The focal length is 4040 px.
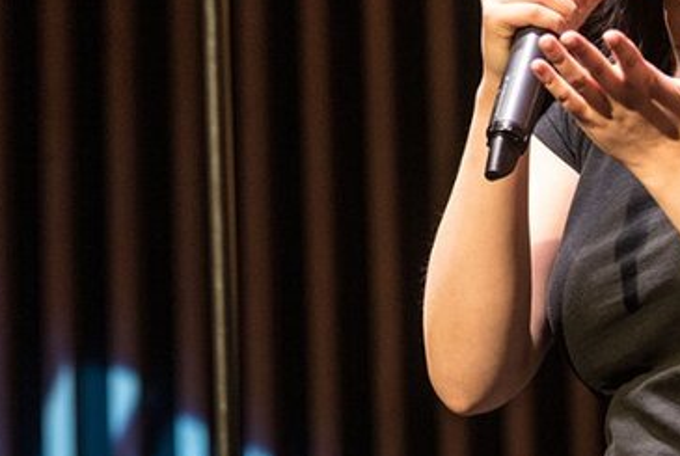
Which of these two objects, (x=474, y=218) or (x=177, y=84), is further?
(x=177, y=84)

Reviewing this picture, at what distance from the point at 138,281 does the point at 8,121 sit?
34 cm

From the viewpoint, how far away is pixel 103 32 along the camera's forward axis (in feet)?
21.7

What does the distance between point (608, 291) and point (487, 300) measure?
0.22 m

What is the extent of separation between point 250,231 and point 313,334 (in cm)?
20

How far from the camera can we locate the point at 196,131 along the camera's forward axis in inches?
259

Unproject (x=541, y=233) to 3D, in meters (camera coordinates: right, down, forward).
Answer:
(0.16, 0.00, 3.13)

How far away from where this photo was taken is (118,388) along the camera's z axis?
21.2 feet

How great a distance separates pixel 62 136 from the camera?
6543mm

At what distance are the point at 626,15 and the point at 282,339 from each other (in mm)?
3408

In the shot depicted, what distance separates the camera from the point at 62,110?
258 inches

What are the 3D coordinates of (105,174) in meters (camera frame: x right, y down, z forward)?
(-0.38, -0.09, 6.60)

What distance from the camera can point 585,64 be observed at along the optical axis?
7.75ft

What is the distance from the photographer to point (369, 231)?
666 cm

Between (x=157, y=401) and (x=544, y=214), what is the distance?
3374mm

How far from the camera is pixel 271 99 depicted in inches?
264

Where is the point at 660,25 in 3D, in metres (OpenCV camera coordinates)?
(0.52, -0.33, 6.55)

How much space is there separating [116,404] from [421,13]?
3.04ft

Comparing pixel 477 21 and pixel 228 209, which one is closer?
pixel 228 209

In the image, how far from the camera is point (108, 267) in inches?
258

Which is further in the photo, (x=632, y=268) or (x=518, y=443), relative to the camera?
(x=518, y=443)
